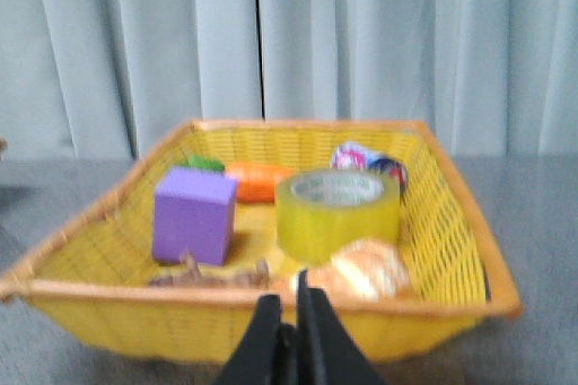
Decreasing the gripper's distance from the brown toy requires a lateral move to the left.
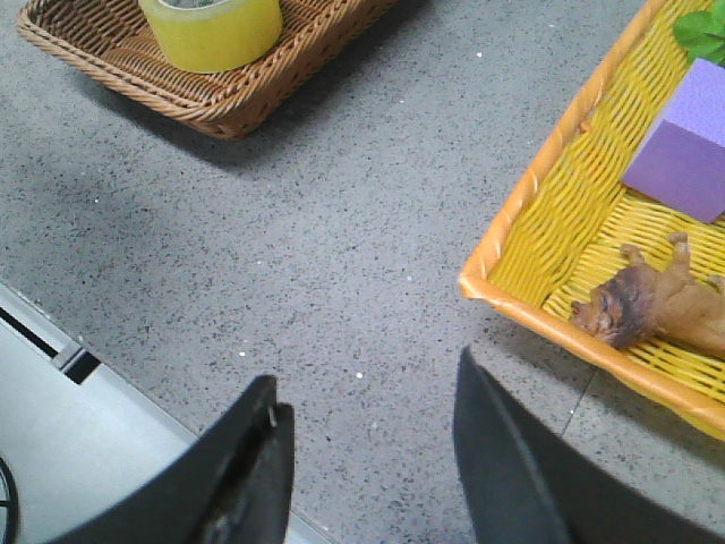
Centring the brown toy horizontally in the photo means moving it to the left.
